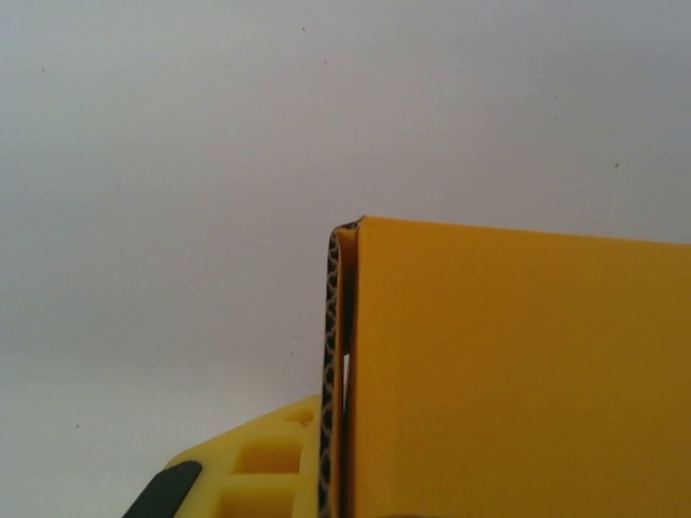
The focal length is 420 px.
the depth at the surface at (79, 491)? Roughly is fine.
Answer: It's 17cm away.
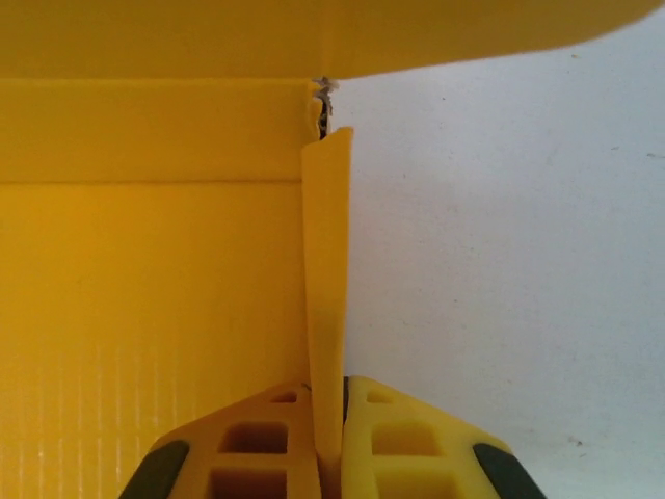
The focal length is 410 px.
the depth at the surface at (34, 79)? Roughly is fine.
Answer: It's 10cm away.
